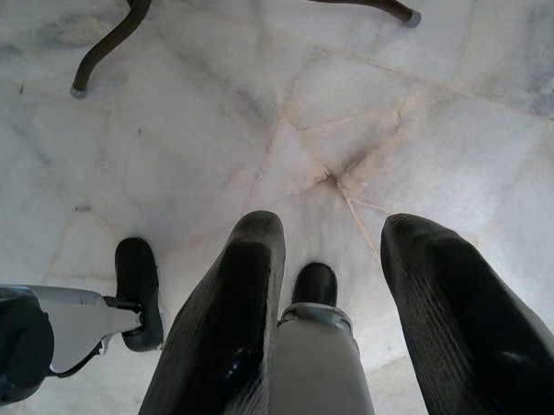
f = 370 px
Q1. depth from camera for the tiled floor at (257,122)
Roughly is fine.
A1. 66 cm

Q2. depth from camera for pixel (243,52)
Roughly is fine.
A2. 67 cm

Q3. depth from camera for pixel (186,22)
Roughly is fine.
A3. 68 cm

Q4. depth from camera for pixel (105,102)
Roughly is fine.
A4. 69 cm

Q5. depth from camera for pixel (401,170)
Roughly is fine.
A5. 63 cm

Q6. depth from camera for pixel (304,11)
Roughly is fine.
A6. 66 cm

